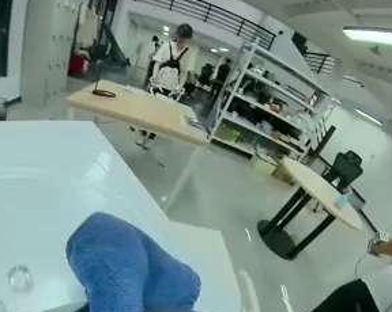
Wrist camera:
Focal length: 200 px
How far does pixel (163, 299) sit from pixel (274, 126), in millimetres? 4605mm
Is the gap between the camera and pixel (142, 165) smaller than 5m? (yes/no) yes
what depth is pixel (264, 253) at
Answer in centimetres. 197.6cm
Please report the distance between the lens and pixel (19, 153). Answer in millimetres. 187mm
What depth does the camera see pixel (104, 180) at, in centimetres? 21.6cm
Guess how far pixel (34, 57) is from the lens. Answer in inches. 87.0in
